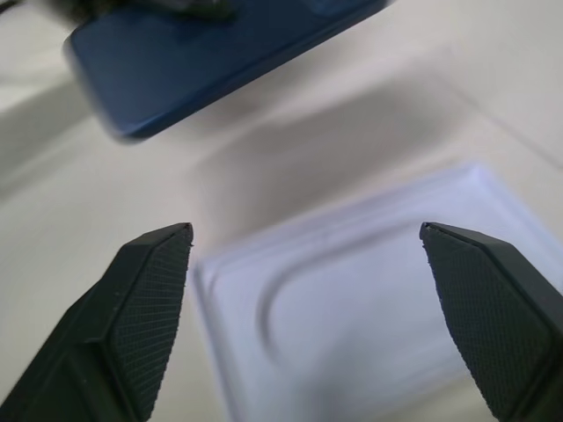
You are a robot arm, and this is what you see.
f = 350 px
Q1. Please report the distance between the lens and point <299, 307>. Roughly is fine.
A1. 17 centimetres

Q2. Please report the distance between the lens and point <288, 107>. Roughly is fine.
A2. 27 centimetres

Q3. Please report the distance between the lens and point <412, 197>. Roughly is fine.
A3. 21 centimetres

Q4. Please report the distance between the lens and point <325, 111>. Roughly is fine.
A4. 26 centimetres

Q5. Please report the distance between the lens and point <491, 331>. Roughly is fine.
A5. 7 centimetres

